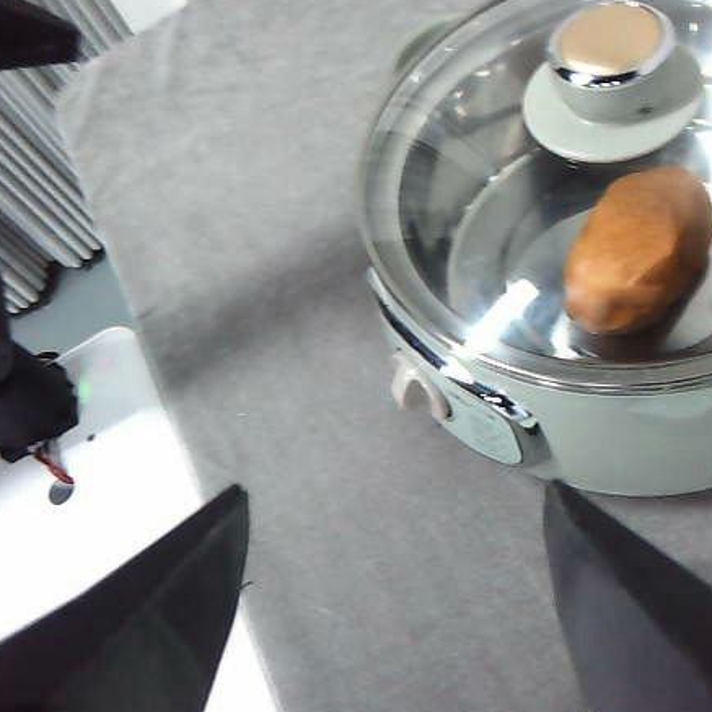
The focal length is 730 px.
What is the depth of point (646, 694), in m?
0.085
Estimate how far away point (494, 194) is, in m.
0.438
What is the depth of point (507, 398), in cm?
30.0
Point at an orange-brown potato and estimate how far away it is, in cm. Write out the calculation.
Location: (637, 254)
Edges: (595, 333), (687, 172)
Span in pixels = sqrt((687 - 595)^2 + (333 - 172)^2) = 185 px
True span ≈ 8.8 cm
Distance from the camera = focal length * true span / span in pixels = 730 * 8.8 / 185 = 34.7 cm
